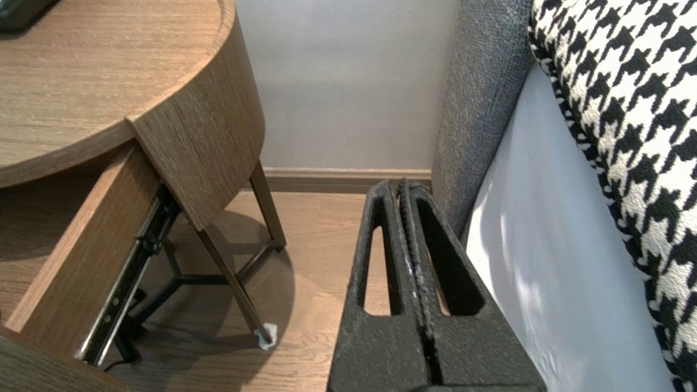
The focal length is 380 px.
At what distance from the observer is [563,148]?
0.834 feet

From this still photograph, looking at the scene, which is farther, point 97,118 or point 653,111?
point 97,118

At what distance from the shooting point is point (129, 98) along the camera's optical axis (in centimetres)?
29.0

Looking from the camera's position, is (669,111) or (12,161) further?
(12,161)

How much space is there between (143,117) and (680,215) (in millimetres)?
321

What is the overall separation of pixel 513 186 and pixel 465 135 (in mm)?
144

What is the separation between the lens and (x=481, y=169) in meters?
0.467

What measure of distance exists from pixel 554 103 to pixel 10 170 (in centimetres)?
38.7

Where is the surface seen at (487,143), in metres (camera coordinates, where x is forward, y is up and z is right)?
(0.426, 0.057, 0.152)

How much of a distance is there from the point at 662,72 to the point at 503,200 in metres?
0.204

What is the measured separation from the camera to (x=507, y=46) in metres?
0.328

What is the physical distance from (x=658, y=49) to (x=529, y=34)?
0.151 meters

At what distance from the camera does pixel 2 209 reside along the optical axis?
35.3 centimetres

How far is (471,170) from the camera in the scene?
0.480m

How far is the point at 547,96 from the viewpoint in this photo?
0.291 meters

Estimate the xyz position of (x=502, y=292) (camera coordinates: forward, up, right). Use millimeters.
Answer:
(341, -85, 136)

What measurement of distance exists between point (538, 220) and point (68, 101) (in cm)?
36.2

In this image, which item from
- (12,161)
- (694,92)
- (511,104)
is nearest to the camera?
(694,92)

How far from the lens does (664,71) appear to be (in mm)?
159

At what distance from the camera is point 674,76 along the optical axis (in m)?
0.154

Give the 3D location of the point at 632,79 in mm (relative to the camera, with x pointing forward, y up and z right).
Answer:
(174, 52, 127)

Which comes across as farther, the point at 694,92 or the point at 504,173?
the point at 504,173

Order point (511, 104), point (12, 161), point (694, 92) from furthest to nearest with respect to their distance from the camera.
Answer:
point (511, 104)
point (12, 161)
point (694, 92)
